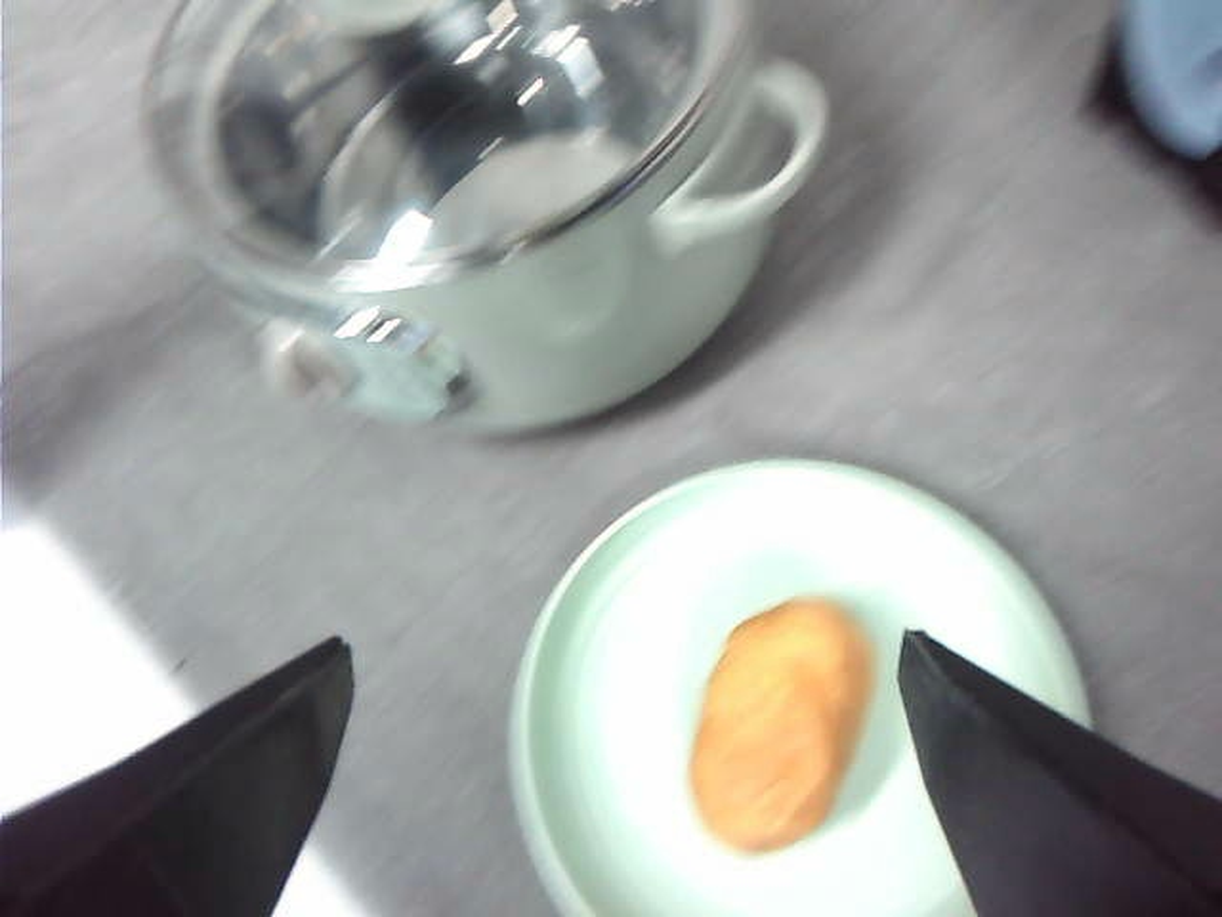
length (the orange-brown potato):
84 mm.
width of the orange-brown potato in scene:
51 mm.
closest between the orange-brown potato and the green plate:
The orange-brown potato.
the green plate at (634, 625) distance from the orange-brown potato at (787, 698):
86 mm.
